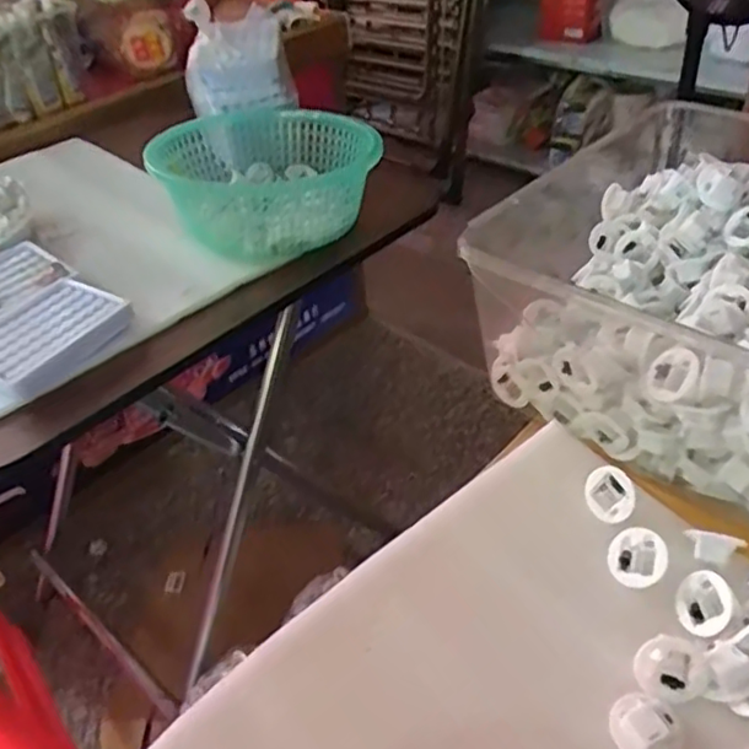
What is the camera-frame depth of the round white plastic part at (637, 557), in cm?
39.7
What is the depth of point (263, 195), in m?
0.739
